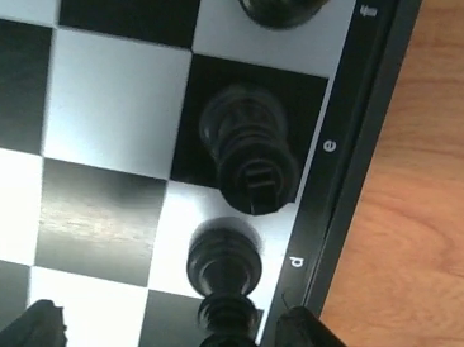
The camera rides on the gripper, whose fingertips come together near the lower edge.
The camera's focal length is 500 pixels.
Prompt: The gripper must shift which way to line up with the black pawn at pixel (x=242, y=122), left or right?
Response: Right.

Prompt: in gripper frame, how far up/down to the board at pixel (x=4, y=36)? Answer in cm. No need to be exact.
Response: The gripper should go 5cm up.

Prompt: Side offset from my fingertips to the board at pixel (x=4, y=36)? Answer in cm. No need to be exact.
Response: Just about 4cm left.

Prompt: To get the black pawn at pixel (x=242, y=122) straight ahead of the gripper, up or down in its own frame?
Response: It's up in the gripper's frame.

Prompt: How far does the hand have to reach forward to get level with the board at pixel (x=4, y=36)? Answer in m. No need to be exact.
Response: That'd be 0.04m.

